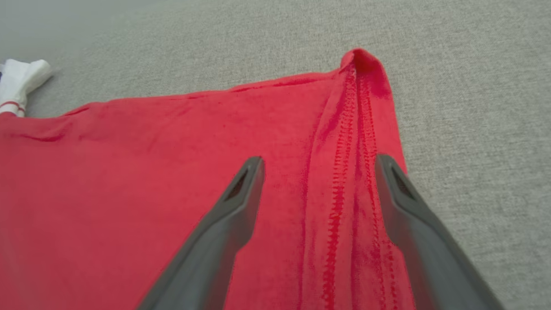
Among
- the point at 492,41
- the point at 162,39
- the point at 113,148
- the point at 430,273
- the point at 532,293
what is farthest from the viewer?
the point at 162,39

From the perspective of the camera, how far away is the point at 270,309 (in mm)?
111

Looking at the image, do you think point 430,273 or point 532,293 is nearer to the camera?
point 430,273

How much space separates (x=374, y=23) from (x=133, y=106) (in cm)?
16.9

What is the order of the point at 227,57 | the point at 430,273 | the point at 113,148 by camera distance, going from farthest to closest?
the point at 227,57
the point at 113,148
the point at 430,273

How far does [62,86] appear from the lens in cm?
24.5

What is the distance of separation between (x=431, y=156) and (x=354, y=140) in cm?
3.6

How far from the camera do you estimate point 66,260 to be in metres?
0.15

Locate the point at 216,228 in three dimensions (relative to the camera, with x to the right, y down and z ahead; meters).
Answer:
(-0.016, 0.020, 0.078)

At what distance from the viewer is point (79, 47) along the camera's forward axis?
286mm

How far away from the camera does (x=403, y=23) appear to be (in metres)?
0.17

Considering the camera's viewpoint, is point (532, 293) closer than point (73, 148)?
Yes

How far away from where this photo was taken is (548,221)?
0.10m

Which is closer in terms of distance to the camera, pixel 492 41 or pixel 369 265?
pixel 369 265

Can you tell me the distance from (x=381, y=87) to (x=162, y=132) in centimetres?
13.0

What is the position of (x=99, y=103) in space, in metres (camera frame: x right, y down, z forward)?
(-0.121, -0.036, 0.203)

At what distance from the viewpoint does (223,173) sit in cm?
15.0

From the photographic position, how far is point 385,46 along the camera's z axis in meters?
0.16

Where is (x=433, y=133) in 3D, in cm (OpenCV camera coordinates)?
(7.6, -1.0, 12.6)

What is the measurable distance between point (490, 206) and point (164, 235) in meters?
0.15

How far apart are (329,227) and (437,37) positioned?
0.14m

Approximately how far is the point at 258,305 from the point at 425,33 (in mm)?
175

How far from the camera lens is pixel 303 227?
0.12m
